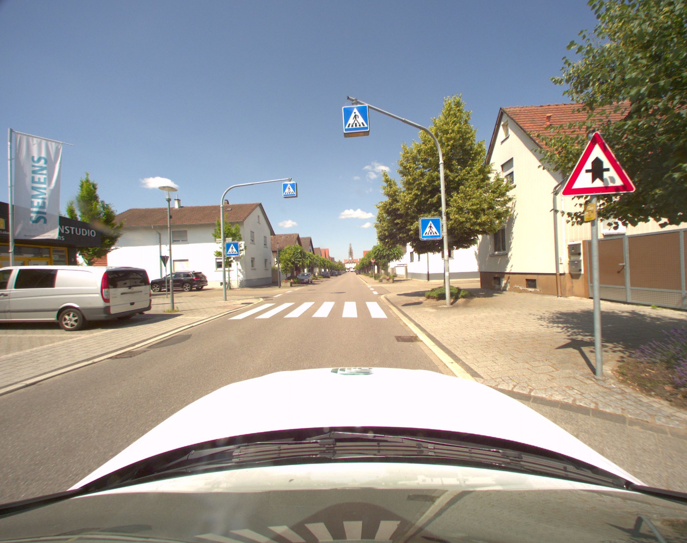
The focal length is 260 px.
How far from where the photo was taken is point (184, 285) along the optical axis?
22.8m

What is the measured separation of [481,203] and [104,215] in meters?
22.9

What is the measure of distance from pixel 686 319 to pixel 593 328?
1.95 meters

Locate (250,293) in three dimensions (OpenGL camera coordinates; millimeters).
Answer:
(-7440, -1773, -19648)

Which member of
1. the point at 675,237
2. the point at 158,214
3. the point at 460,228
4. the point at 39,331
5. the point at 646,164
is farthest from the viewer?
the point at 158,214

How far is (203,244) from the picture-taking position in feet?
85.6

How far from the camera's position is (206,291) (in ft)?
75.5

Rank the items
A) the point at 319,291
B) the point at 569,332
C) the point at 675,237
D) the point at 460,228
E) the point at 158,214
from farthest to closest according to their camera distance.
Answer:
the point at 158,214 → the point at 319,291 → the point at 460,228 → the point at 675,237 → the point at 569,332

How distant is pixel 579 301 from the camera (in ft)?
26.3

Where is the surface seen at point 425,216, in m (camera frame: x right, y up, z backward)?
(3.34, 2.29, -11.08)

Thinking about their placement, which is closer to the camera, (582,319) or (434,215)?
(582,319)

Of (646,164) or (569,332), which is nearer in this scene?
(646,164)

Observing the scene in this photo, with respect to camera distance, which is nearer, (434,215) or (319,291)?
(434,215)

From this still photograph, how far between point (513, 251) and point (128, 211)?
38.3 metres

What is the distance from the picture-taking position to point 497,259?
12966 mm

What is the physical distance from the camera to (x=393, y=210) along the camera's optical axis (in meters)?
11.5

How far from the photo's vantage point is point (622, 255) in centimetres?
718

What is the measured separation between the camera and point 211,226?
26.0 meters

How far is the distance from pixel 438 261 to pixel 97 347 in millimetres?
24728

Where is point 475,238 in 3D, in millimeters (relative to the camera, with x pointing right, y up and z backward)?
(6122, 1507, -12416)

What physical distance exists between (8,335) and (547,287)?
16917mm

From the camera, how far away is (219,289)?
982 inches

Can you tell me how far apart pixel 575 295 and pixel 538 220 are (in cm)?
301
